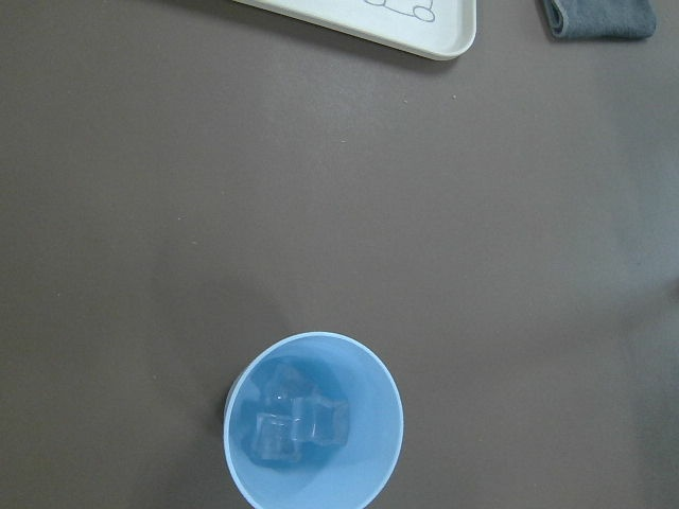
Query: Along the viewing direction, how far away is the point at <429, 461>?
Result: 302mm
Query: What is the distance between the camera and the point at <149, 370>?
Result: 260mm
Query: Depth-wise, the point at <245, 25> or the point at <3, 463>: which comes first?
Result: the point at <3, 463>
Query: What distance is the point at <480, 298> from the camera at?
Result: 339mm
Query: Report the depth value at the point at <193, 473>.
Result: 257mm
